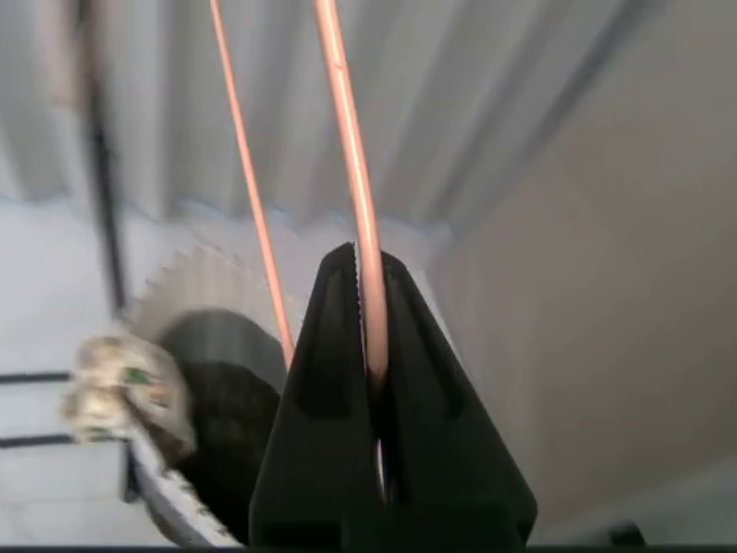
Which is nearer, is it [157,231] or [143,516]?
[143,516]

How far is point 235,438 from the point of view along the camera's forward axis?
3.511ft

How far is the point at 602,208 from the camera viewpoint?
1.117 m

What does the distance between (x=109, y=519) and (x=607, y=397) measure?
103.7 cm

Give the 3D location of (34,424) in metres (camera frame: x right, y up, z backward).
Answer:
(-0.708, -0.315, -0.977)

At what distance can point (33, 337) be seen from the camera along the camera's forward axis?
1.086 metres

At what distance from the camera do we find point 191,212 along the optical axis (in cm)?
145.3

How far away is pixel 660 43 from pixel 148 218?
1.310m

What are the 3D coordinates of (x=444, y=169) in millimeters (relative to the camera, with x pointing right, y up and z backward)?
(223, 322, -1524)

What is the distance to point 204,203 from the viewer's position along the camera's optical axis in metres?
1.481

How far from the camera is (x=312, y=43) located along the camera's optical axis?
1101mm

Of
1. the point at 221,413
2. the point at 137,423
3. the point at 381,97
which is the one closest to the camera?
the point at 137,423

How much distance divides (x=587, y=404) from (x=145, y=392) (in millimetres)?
907

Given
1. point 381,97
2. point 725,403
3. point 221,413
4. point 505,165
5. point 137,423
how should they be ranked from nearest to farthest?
point 137,423 < point 725,403 < point 221,413 < point 381,97 < point 505,165

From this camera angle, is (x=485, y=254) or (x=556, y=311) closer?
(x=556, y=311)

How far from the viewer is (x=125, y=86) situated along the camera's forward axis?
42.70 inches

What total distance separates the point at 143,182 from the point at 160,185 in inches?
2.38

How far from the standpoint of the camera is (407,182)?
1553mm

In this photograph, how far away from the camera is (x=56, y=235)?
1.258m

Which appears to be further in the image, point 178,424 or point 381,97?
point 381,97

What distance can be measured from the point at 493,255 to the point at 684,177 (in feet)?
1.653

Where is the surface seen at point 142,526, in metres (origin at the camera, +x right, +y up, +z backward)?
(-0.454, -0.500, -0.944)

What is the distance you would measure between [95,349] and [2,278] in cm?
79.3
